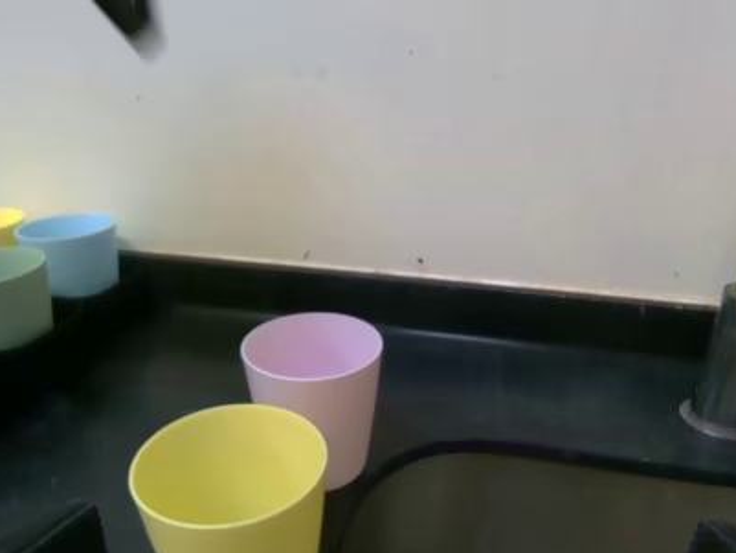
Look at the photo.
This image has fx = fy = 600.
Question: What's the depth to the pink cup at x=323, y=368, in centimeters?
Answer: 35.4 cm.

